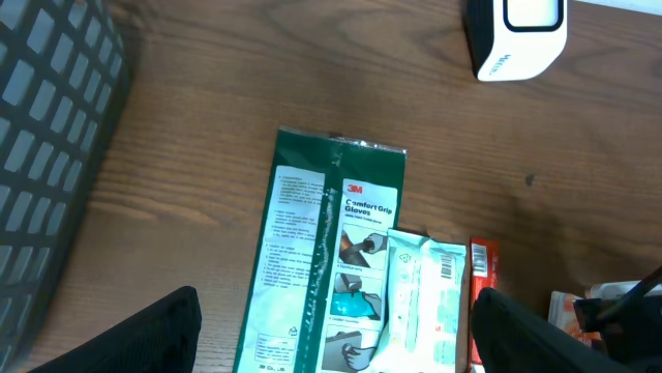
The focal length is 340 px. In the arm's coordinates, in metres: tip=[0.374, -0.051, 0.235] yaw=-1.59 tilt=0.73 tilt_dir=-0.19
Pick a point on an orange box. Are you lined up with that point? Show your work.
Orange box: at (483, 247)
Where the gripper would land if lowered vertically: (295, 285)
Offset right in the image ≈ 0.197 m
Offset up in the image ≈ 0.040 m
Image right, in the arm's axes = (cos(yaw), sin(yaw)) = (cos(-1.59), sin(-1.59)) = (-0.019, -1.000)
Image up, in the arm's axes = (-sin(yaw), cos(yaw)) = (1.000, -0.019)
Move = offset right × image right + offset up × image up = 0.197 × (-0.019, -1.000) + 0.040 × (1.000, -0.019) = (0.036, -0.198) m
Goal = tip + move = (0.374, -0.051) + (0.036, -0.198) = (0.410, -0.249) m
Length of the move = √(0.036² + (-0.198)²) = 0.201 m
Lined up (within 0.02 m)? 0.201 ≥ 0.02, so no
